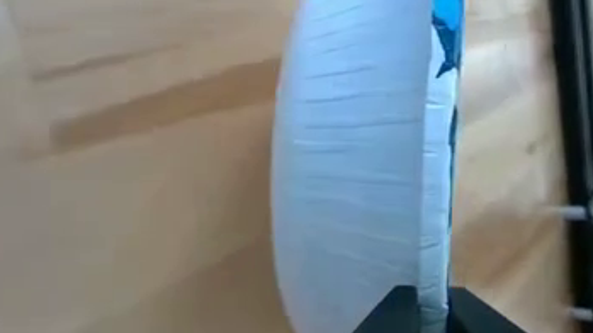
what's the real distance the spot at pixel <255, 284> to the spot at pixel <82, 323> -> 6 cm.
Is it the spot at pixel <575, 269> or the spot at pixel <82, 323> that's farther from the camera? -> The spot at pixel <575, 269>.
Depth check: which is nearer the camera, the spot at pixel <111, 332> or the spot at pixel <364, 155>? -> The spot at pixel <364, 155>.
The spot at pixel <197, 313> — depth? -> 17 cm.
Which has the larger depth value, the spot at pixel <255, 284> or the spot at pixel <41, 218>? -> The spot at pixel <255, 284>.
